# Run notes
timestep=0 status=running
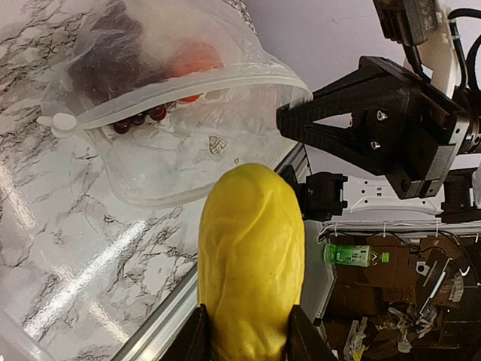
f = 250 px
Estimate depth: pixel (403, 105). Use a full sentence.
Pixel (403, 105) lies at roughly 4.8 inches from the camera.
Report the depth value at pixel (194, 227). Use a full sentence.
In camera coordinates, pixel (194, 227) has a depth of 13.7 inches.
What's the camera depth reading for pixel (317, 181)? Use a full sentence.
In camera coordinates, pixel (317, 181) has a depth of 17.7 inches.
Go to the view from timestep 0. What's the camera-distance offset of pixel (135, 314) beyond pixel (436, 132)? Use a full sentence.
How much farther pixel (135, 314) is than pixel (436, 132) from the camera: 5.6 inches.
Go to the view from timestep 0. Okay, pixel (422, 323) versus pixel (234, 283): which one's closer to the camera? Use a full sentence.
Pixel (422, 323) and pixel (234, 283) differ in depth, and the closer of them is pixel (234, 283).
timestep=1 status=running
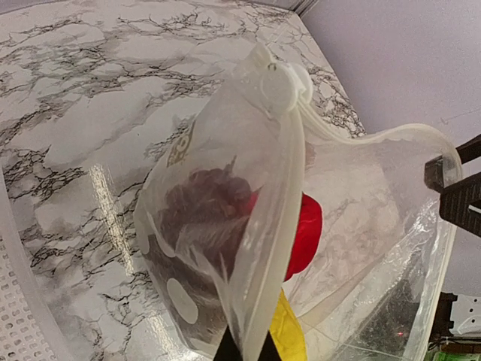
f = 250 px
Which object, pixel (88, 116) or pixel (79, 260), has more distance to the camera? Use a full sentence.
Between pixel (88, 116) and pixel (79, 260), the more distant from the lens is pixel (88, 116).
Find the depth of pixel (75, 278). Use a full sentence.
The camera sees pixel (75, 278) at a depth of 8.3 inches.
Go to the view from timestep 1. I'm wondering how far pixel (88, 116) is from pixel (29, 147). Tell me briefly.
Straight-line distance, pixel (29, 147) to pixel (88, 116): 3.3 inches.
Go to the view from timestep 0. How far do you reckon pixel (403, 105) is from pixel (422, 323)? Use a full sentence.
distance from pixel (403, 105) to pixel (422, 323) is roughly 136.0 inches
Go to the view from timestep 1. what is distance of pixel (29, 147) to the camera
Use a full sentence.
The camera sees pixel (29, 147) at a depth of 8.5 inches.
